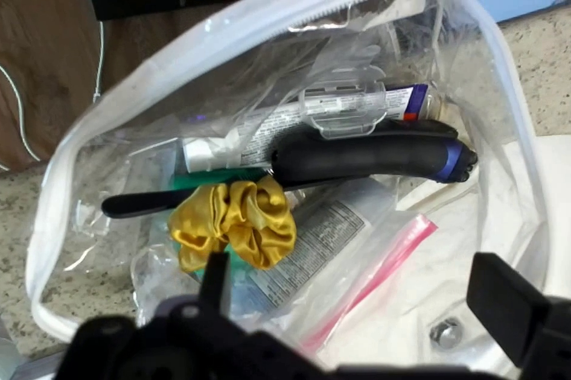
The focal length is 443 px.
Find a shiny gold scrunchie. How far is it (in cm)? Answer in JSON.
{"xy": [238, 223], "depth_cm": 28.1}
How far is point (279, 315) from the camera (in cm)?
30.5
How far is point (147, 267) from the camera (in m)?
0.279
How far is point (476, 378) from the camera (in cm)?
9.3
